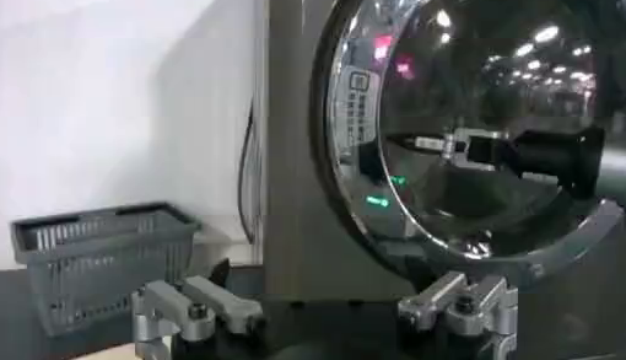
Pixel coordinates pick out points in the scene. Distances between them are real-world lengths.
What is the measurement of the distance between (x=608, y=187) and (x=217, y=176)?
1012 millimetres

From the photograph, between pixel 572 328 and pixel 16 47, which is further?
pixel 16 47

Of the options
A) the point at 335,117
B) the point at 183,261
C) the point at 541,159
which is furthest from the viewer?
the point at 183,261

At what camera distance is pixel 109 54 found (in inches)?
44.16

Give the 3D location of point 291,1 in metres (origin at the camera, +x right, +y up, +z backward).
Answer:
(-0.028, 0.233, -0.525)

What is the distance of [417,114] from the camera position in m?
0.580

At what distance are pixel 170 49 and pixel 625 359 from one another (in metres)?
1.238

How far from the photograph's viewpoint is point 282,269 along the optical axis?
578 millimetres

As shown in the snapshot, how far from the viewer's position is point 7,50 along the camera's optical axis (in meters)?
1.071

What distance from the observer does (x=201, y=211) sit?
1207 millimetres

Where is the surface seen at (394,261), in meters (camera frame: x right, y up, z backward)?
(0.109, -0.108, -0.548)

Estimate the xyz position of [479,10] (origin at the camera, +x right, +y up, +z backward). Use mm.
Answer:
(233, 237, -566)

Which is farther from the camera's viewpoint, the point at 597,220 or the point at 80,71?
the point at 80,71

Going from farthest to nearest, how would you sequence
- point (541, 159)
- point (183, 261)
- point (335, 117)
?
point (183, 261) > point (335, 117) > point (541, 159)

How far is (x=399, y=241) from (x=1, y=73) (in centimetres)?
116.4

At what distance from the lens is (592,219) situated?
0.552 metres

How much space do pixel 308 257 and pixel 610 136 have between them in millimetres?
376

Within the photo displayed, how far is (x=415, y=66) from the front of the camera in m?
0.566

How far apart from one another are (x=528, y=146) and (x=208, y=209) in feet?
3.224

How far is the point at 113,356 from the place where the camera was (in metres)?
0.546

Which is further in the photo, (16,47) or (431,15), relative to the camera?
(16,47)

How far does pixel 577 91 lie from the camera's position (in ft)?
1.925

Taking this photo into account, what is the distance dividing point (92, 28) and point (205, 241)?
67.9cm
